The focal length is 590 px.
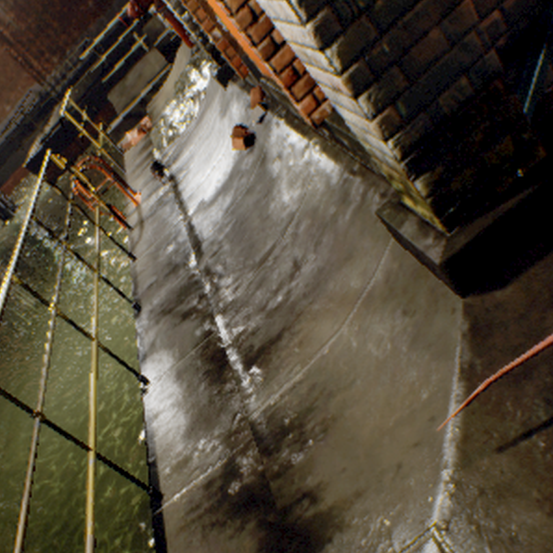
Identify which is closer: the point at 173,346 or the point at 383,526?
the point at 383,526

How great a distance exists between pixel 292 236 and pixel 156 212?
365cm

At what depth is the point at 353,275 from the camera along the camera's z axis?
3204 mm

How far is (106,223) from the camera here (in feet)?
82.7

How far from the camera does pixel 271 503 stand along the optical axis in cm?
279

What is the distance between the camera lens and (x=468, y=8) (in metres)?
2.05

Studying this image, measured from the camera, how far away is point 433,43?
207cm

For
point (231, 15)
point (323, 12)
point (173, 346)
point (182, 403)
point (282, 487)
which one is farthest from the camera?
point (173, 346)

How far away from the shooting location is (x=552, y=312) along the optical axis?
2.23m

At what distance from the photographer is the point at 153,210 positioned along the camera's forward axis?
750 cm

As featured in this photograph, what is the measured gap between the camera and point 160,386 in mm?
4314

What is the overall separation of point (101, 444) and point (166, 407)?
42.0 feet

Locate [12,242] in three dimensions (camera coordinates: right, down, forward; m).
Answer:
(-13.37, -1.59, 29.24)

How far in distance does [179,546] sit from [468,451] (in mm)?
1690

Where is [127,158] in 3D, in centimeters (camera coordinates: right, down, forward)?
(-267, -198, 1067)

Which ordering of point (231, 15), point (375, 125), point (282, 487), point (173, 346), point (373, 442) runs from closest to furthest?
point (375, 125)
point (373, 442)
point (282, 487)
point (231, 15)
point (173, 346)

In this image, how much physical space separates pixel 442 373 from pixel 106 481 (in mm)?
13837

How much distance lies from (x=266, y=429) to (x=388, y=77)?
176 centimetres

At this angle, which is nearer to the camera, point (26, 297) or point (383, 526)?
point (383, 526)

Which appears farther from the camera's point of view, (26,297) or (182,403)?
(26,297)

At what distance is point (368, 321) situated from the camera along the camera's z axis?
9.57ft

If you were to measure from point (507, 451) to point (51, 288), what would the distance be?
2829 centimetres

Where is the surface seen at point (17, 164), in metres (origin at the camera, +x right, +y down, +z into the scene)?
(-14.36, -5.95, 32.75)
